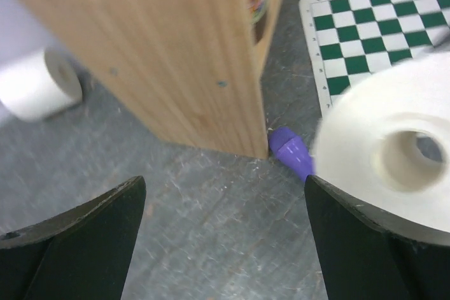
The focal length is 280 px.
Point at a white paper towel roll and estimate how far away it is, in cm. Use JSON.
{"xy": [37, 87], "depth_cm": 49.1}
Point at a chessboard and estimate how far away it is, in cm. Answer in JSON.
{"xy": [369, 31], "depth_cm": 51.0}
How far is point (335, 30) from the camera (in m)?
0.524
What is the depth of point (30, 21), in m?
0.517
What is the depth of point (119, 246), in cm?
11.1
